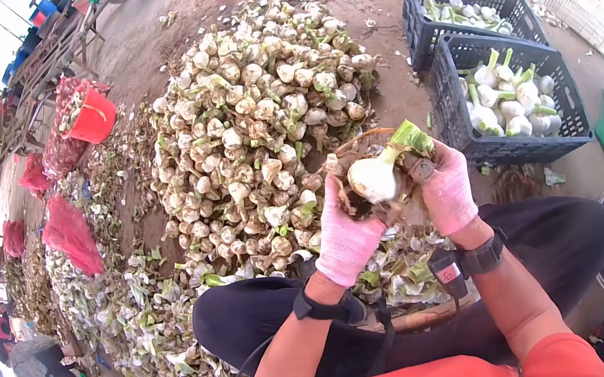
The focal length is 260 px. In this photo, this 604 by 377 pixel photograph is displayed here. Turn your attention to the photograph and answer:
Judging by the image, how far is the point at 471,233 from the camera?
9.74 inches

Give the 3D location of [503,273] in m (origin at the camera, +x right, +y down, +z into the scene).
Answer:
(0.235, 0.101, 0.228)

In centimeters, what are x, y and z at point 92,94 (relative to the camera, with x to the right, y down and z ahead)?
(-99.0, -43.3, 86.5)

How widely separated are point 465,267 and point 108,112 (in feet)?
4.715

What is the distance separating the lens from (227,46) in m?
0.604

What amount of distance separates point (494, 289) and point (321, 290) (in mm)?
214

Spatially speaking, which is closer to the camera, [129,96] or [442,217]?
[442,217]

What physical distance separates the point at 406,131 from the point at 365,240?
130 mm

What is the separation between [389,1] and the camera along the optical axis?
78.6 centimetres

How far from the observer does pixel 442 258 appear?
0.876 ft

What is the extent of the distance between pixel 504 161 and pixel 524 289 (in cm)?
54.1

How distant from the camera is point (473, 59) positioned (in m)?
0.555

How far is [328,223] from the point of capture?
0.977 feet

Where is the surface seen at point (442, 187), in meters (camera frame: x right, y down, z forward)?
(0.151, -0.001, 0.255)

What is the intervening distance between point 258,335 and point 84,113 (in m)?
1.193

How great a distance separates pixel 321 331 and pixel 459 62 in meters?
0.746

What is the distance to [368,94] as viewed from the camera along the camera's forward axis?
72.6 cm

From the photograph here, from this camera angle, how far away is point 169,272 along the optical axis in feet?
2.675

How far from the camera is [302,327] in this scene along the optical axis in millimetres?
275

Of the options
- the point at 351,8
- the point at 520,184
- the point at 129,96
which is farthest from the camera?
the point at 129,96

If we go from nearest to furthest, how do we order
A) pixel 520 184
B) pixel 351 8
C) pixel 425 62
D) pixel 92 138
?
pixel 520 184 → pixel 425 62 → pixel 351 8 → pixel 92 138

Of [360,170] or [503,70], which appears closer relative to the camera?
[360,170]

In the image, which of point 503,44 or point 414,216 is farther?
point 503,44
